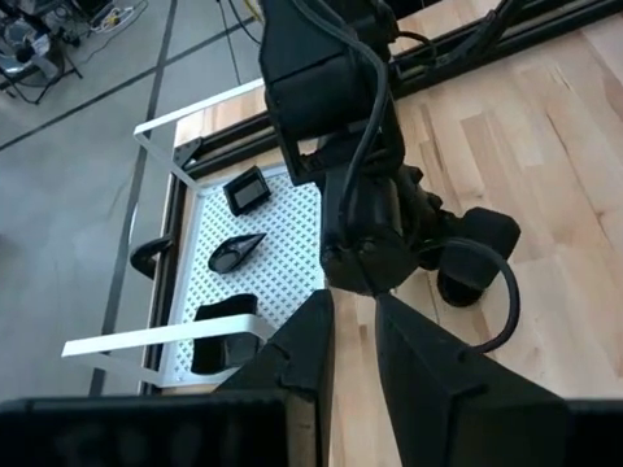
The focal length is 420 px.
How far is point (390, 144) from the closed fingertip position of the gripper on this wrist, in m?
0.19

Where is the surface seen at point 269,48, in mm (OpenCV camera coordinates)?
(-27, -120, 273)

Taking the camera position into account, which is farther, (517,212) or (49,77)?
(49,77)

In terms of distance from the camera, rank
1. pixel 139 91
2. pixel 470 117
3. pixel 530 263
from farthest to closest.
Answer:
pixel 139 91
pixel 470 117
pixel 530 263

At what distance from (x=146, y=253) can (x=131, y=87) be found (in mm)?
2818

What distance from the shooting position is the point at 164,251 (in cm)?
64.1

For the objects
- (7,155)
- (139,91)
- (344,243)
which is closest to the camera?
(344,243)

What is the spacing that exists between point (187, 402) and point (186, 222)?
26.38 inches

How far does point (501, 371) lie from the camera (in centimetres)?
6.6

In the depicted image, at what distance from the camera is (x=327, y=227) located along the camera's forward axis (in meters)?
0.27

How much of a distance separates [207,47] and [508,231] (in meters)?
2.95

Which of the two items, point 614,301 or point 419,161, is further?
point 419,161

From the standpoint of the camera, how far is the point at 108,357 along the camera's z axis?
1.517 feet

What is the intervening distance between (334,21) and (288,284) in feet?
1.10

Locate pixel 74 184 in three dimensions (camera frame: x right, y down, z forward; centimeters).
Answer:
(-151.4, -31.1, 269.9)

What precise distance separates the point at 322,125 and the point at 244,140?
1.473 ft

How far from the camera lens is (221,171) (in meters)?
0.70

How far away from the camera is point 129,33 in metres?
3.55

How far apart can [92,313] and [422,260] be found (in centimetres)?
203.4

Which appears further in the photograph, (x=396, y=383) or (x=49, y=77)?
(x=49, y=77)

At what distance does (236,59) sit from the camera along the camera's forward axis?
8.557 ft

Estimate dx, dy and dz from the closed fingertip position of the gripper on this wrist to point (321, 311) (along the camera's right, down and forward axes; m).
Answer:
(-0.010, -0.003, -0.017)

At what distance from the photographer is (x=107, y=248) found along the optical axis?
2229 mm

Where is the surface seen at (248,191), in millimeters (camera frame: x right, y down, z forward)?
(-93, -62, 625)

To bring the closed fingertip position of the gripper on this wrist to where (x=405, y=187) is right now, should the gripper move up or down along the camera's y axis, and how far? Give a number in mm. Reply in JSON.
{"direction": "up", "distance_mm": 56}

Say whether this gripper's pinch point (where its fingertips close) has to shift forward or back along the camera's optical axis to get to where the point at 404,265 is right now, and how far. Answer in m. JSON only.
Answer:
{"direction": "forward", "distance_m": 0.168}

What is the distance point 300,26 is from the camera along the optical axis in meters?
0.27
